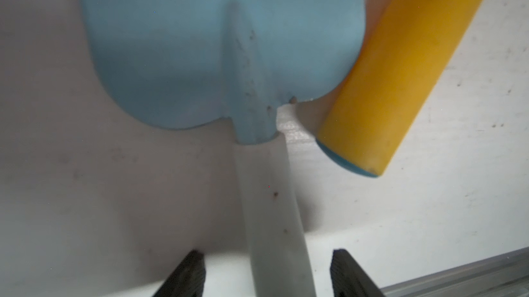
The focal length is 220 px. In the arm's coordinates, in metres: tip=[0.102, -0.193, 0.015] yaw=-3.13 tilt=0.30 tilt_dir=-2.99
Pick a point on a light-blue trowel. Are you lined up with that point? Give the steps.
Light-blue trowel: at (224, 30)
Going straight down, the gripper lands at: (268, 258)
Gap right in the picture ≈ -0.011 m
Gap up in the picture ≈ 0.086 m
Picture right, in the arm's axes = (cos(yaw), sin(yaw)) = (cos(-3.13), sin(-3.13)) = (-1.000, -0.012)
Picture up, in the arm's axes = (-sin(yaw), cos(yaw)) = (0.012, -1.000)
Move = gap right × picture right + gap up × picture up = -0.011 × (-1.000, -0.012) + 0.086 × (0.012, -1.000) = (0.012, -0.086) m
Target = tip + move = (0.102, -0.193) + (0.012, -0.086) = (0.114, -0.279) m
Distance to move = √(0.012² + (-0.086)²) = 0.087 m
Lined up (within 0.02 m)? 0.087 ≥ 0.02, so no
